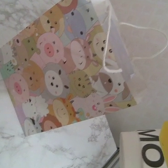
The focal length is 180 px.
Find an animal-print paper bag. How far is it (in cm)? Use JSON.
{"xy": [68, 65], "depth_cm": 32.2}
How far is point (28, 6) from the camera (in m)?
0.599
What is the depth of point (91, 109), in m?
0.315
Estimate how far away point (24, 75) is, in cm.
38.2
